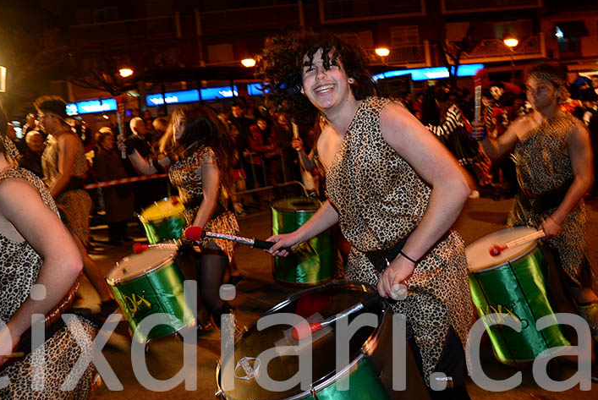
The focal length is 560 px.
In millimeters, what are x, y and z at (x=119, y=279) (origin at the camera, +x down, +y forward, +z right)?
(607, 4262, -1371)

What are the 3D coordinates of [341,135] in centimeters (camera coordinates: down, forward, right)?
(-27, 237, 18)

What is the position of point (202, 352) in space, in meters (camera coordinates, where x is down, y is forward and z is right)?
(1.29, 4.77, -0.82)

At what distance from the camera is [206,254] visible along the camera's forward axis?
4.14 metres

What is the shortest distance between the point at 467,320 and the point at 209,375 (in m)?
2.55

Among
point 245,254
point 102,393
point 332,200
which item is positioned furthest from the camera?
point 245,254

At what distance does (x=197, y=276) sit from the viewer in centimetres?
432

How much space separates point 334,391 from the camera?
1.72 meters

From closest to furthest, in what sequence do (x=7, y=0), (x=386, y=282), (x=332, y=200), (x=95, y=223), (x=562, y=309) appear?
(x=386, y=282) → (x=332, y=200) → (x=562, y=309) → (x=95, y=223) → (x=7, y=0)

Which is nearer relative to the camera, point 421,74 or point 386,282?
point 386,282

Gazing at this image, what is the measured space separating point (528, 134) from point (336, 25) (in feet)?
100

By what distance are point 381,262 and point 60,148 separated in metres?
4.59

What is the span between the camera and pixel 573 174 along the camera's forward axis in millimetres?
3672

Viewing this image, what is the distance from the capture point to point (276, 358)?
2141mm

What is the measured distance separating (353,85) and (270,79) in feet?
1.42

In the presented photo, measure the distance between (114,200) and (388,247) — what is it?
854cm

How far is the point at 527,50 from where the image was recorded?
3335 centimetres

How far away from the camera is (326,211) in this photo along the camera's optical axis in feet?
9.23

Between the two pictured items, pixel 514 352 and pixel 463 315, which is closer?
pixel 463 315

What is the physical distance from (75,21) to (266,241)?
37.1 metres

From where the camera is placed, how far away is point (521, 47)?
109 feet

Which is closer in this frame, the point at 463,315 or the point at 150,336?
the point at 463,315

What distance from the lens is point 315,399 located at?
5.59 feet
